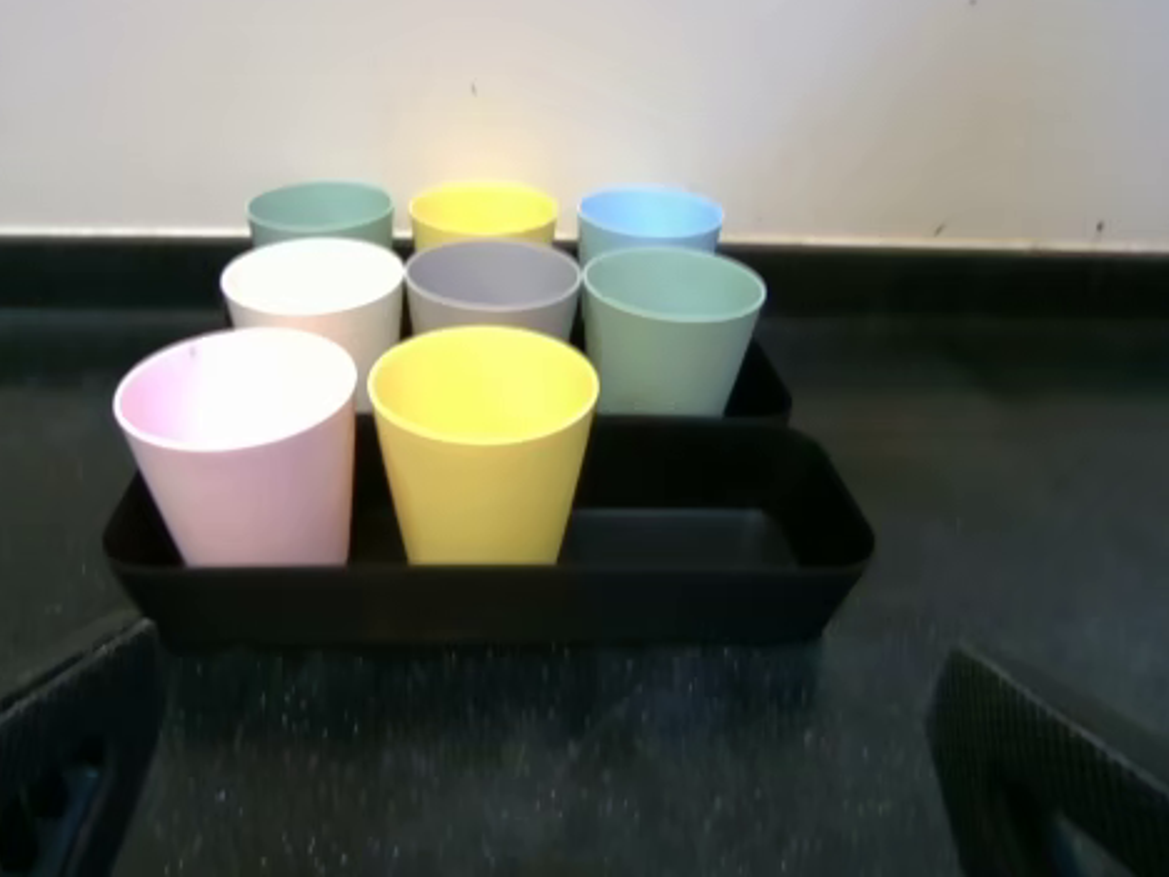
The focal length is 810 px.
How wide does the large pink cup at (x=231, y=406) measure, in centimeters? 6.6
